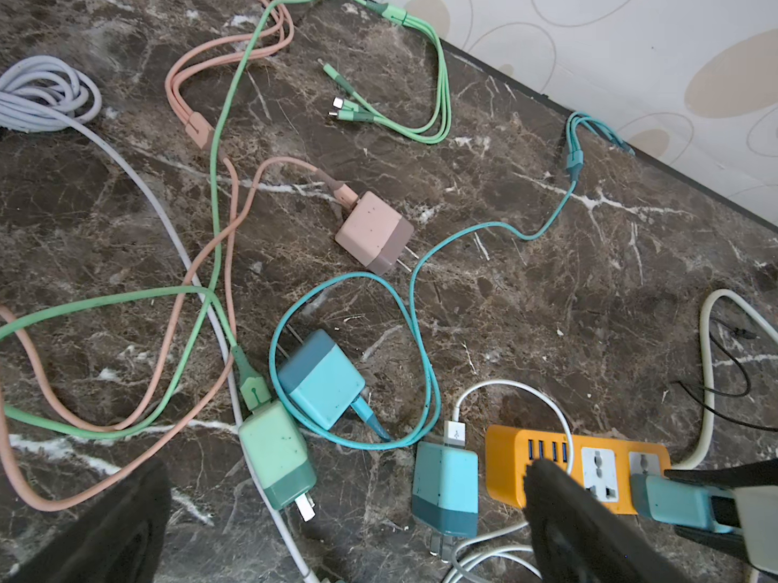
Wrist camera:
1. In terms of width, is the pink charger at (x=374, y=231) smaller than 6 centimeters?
Yep
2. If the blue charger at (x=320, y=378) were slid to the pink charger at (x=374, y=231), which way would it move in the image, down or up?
up
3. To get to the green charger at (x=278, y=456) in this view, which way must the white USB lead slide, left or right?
left
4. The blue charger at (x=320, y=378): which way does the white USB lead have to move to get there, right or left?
left
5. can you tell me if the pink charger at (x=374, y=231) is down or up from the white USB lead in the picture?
up
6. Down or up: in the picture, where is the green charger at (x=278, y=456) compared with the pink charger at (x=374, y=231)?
down
